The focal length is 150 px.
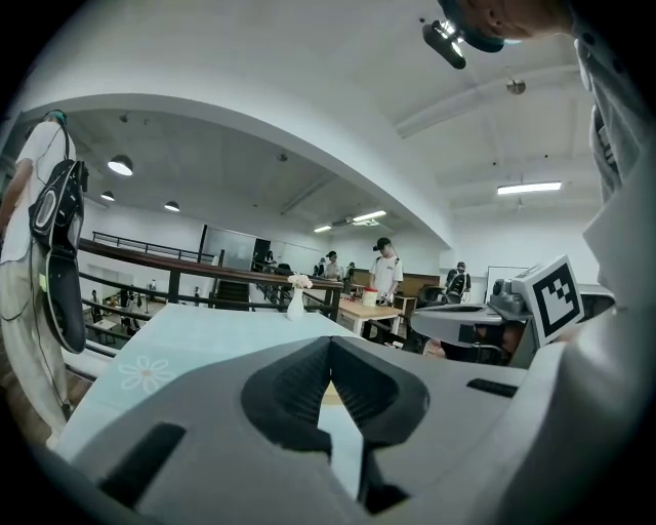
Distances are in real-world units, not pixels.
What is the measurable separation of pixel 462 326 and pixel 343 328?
0.848 m

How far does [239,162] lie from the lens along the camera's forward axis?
3.221 meters

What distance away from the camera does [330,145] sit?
1234mm

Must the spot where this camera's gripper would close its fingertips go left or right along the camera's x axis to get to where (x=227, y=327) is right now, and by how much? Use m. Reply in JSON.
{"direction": "left", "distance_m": 0.460}

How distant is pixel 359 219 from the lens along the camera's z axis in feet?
14.493

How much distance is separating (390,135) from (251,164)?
3.254 metres

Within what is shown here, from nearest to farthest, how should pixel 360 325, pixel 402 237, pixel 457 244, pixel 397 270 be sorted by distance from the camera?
pixel 360 325 < pixel 397 270 < pixel 457 244 < pixel 402 237

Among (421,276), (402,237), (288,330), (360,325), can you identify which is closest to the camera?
(288,330)

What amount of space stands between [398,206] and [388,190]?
360mm

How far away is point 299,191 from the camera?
450.8 cm

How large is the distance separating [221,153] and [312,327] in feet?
14.182

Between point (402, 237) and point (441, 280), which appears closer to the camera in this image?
point (441, 280)

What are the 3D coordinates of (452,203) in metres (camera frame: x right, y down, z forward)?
(3.281, -1.531, 3.246)

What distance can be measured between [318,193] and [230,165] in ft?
8.475

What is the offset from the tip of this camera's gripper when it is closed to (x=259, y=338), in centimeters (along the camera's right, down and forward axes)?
(-29.1, 27.2, 47.7)

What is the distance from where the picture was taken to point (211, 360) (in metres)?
0.360

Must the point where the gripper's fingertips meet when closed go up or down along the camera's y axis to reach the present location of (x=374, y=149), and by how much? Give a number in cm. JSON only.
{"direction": "up", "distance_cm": 144.3}

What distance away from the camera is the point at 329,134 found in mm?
1236

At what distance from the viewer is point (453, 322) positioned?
127mm

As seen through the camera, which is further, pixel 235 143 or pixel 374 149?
pixel 235 143

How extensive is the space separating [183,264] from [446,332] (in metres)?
1.184

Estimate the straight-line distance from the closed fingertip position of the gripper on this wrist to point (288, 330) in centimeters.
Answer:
72.2

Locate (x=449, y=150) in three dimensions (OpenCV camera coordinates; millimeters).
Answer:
(2200, -2010, 1974)

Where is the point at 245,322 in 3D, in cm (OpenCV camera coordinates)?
(-41.6, 31.0, 71.2)

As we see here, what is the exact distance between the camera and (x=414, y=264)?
429.6 cm

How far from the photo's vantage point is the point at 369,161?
5.028ft

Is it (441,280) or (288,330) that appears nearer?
(288,330)
